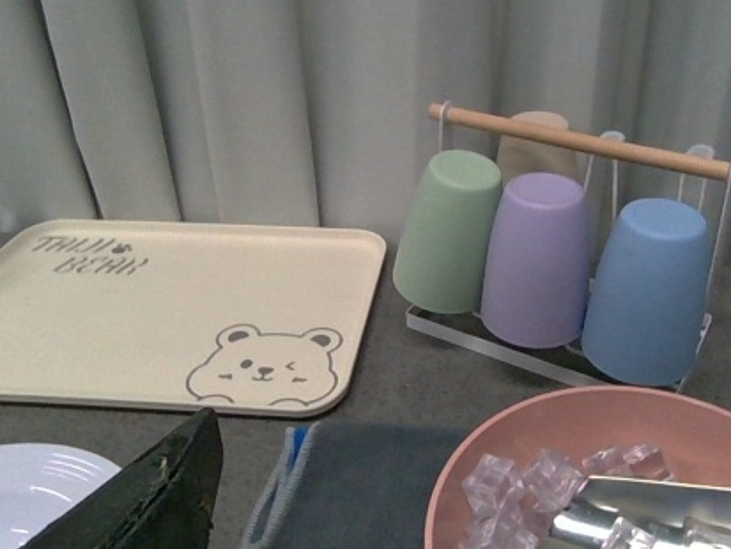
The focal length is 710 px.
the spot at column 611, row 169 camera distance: 53.8 centimetres
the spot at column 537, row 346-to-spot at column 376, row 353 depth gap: 9.2 centimetres
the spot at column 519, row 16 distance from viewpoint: 62.2 centimetres
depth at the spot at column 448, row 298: 52.0 centimetres
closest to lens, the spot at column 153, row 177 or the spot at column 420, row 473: the spot at column 420, row 473
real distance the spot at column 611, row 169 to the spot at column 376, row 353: 23.9 centimetres
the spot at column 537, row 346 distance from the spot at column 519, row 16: 31.4 centimetres
